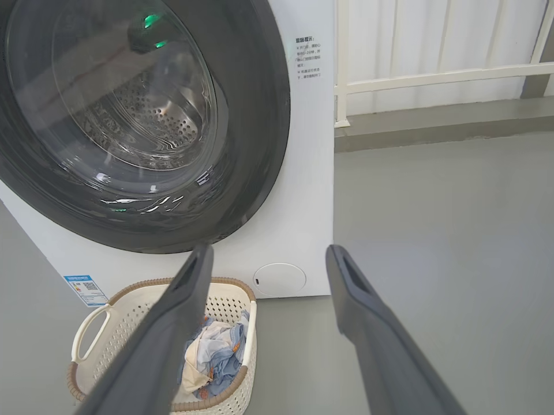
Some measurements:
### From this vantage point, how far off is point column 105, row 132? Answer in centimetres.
Around 43.5 centimetres.

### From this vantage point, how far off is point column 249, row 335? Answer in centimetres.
Around 39.8 centimetres.

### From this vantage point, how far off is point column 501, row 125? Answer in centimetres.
Around 116.1 centimetres.

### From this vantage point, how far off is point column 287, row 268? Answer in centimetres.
Around 55.1 centimetres.

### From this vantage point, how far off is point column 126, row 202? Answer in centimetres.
Around 44.2 centimetres.

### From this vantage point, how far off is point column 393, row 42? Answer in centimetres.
Around 111.0 centimetres.

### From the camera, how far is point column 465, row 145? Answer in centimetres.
Somewhere near 114.1 centimetres.

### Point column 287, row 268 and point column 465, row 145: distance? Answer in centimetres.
Approximately 99.1 centimetres.

